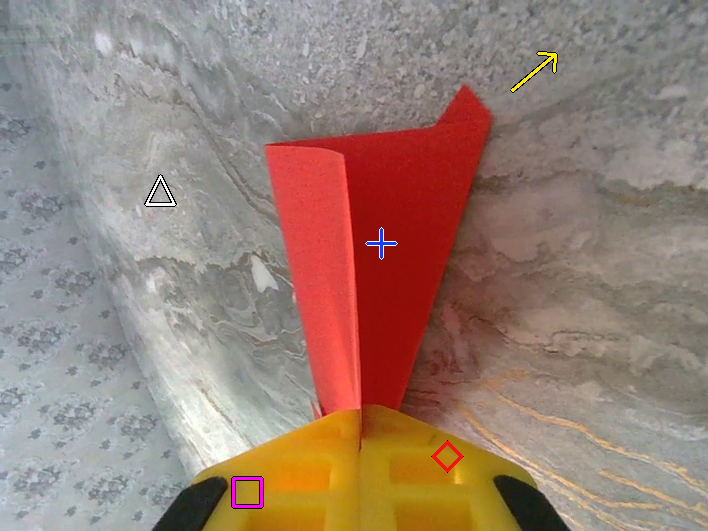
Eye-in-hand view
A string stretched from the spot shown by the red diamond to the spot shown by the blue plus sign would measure 5 centimetres.
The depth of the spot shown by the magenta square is 6 centimetres.
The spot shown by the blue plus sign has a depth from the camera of 10 centimetres.
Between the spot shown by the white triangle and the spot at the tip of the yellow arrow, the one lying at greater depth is the spot shown by the white triangle.
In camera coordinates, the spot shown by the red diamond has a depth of 7 centimetres.
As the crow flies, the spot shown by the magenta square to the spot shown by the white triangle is 24 centimetres.
